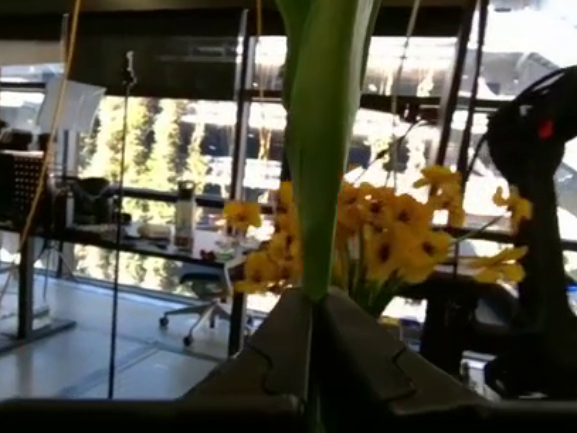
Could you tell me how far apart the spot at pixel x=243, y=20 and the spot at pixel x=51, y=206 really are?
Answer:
Approx. 1.93m
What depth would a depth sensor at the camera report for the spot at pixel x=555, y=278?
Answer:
Approx. 0.49m
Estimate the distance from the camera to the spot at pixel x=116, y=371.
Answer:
Approx. 2.54m
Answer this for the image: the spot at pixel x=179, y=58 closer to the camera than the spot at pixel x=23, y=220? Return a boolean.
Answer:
False
